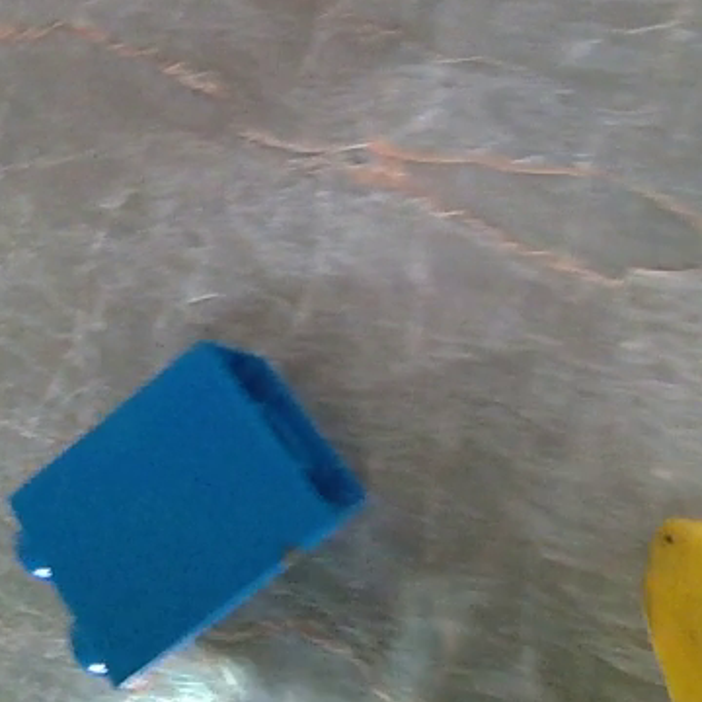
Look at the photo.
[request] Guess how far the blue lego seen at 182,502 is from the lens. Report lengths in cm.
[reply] 10.5cm.
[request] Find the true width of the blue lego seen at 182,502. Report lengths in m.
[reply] 0.031m.
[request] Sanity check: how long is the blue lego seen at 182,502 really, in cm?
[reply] 4.7cm.
